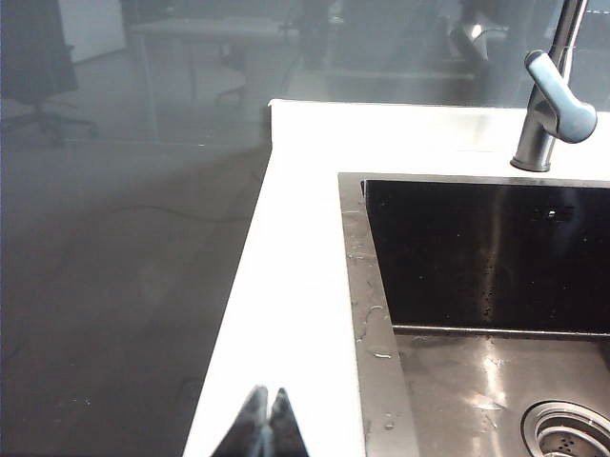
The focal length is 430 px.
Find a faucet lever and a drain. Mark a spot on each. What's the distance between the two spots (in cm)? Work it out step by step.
Faucet lever: at (562, 90), depth ≈ 44.7 cm
Drain: at (572, 433), depth ≈ 44.8 cm
Gap across the image ≈ 35.5 cm
Depth gap = 44.8 − 44.7 = 0.1 cm
Distance = √(gap across the image² + depth gap²) = √(35.5² + 0.1²) = 35.5 cm
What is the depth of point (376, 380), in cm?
22.6
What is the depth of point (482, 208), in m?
0.495
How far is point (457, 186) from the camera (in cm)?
48.4
